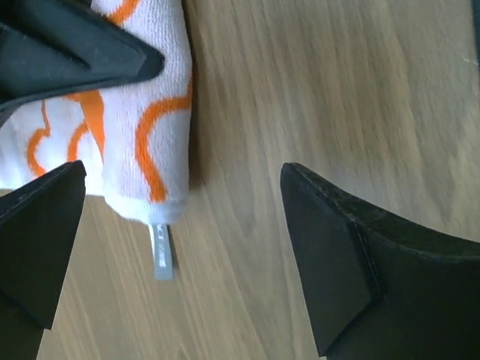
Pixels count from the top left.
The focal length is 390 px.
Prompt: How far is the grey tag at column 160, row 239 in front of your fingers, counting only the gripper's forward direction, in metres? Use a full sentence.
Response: The forward offset of the grey tag at column 160, row 239 from the gripper's fingertips along the approach axis is 0.016 m.

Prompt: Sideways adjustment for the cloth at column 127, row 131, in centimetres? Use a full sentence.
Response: Centering the tool tip on the cloth at column 127, row 131 calls for a sideways translation of 2.8 cm to the left.

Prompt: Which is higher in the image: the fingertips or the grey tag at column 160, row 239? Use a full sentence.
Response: The fingertips are higher in the image.

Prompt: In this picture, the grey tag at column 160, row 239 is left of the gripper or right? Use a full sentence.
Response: The side of the gripper that the grey tag at column 160, row 239 is on is the left.

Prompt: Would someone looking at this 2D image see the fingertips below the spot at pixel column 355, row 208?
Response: No.

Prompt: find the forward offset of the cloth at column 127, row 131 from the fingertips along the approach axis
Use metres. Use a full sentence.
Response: Along the gripper's pointing direction, the cloth at column 127, row 131 lies ahead of the fingertips by 0.037 m.

